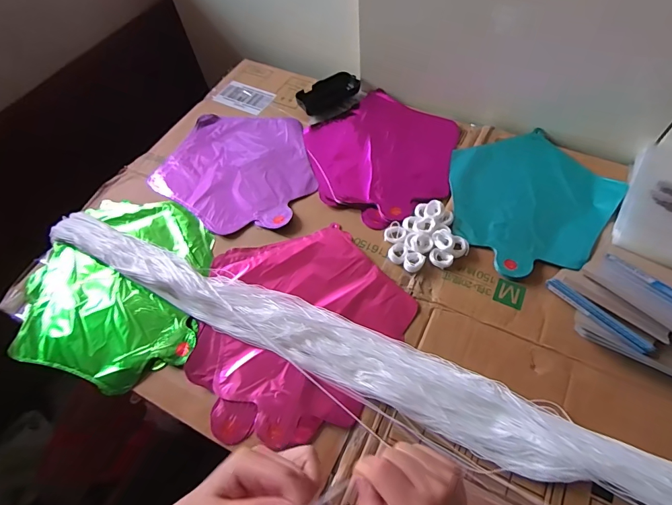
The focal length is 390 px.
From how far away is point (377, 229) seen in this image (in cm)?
53.7

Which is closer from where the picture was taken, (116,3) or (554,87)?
(554,87)

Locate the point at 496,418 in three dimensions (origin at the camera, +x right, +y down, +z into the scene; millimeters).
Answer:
(162, 168, 391)

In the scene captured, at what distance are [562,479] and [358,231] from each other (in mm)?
351

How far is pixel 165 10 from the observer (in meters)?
1.030

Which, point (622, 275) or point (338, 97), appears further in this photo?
point (338, 97)

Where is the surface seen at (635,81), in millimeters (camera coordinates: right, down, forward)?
(430, -245, 557)

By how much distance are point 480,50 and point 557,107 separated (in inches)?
5.98

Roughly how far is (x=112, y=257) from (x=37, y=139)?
53.6 centimetres

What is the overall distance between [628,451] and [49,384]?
137.1 cm

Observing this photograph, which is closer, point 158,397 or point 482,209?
point 158,397

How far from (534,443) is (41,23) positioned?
1.151 m

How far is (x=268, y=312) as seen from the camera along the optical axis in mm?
454

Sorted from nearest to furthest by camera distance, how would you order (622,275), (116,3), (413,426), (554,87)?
(413,426), (622,275), (554,87), (116,3)

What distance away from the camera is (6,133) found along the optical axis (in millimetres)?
796

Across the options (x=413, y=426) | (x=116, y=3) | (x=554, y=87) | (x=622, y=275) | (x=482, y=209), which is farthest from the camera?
(x=116, y=3)

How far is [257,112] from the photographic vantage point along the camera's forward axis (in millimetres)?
696

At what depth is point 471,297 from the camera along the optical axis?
473 millimetres

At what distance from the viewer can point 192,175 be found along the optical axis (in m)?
0.611

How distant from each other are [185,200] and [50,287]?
20.9 cm

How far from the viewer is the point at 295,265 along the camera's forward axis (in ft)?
1.667

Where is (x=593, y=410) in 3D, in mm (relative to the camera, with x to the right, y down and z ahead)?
(271, 166, 405)

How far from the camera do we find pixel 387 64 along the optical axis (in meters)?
0.664
